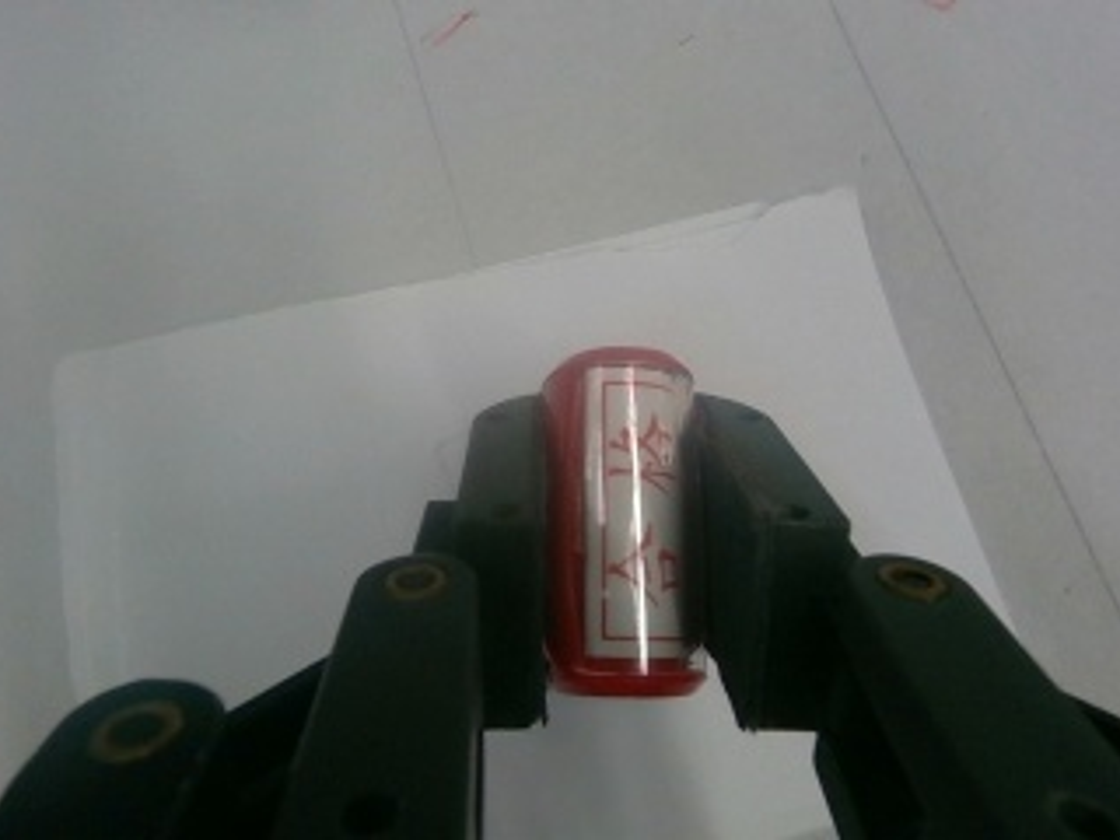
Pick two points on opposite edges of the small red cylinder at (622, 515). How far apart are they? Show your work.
Real span ≈ 4.6 cm
Edge pixels: (618, 347), (627, 694)
Span in the image = √((627 - 618)² + (694 - 347)²) = 347 px
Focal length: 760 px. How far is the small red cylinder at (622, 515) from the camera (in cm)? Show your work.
Distance = focal length × real span / span in the image = 760 × 4.6 / 347 = 10.1 cm
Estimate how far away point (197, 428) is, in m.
0.136
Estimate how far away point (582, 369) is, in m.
0.106
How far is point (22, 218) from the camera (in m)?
0.147
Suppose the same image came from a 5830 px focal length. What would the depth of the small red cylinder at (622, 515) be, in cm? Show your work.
Distance = focal length × real span / span in the image = 5830 × 4.6 / 347 = 77.3 cm
